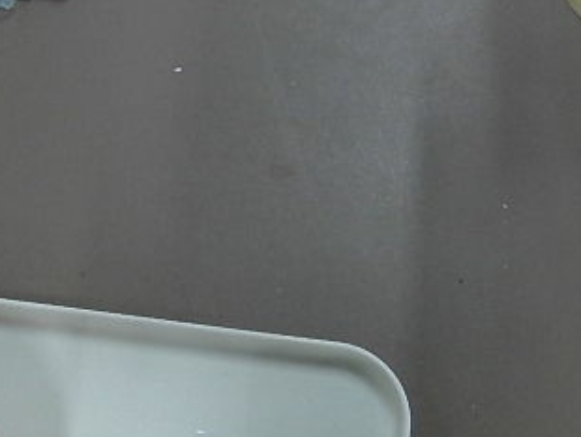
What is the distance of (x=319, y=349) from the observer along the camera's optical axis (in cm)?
40.4

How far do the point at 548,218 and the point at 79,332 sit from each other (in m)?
0.233

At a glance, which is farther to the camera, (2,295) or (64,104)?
(64,104)

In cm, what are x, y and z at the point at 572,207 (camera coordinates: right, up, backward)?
(13.5, 0.5, -43.5)

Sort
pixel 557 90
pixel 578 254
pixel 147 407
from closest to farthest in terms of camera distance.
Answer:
pixel 147 407
pixel 578 254
pixel 557 90

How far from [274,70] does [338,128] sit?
4.8cm

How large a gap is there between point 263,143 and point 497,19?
13.9 cm

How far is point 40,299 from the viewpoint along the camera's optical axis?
42.2 centimetres

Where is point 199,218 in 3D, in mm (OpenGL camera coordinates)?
(-46, 0, -437)

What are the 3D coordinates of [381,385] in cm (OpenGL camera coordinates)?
(4.1, -7.7, -39.9)

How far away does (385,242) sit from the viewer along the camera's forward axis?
431 mm

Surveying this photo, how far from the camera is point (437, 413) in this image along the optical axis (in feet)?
1.312

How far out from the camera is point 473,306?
0.418 meters

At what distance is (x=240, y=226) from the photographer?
43.5cm

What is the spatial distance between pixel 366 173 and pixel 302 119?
1.75 inches

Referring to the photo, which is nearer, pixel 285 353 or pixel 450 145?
pixel 285 353

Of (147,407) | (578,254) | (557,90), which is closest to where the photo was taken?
(147,407)

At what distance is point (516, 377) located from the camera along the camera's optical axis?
40.5 cm

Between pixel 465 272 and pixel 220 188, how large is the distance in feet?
0.418

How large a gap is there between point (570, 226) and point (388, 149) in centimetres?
9.4

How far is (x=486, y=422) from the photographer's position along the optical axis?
0.398 m

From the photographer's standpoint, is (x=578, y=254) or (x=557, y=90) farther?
(x=557, y=90)

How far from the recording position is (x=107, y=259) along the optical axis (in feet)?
1.408
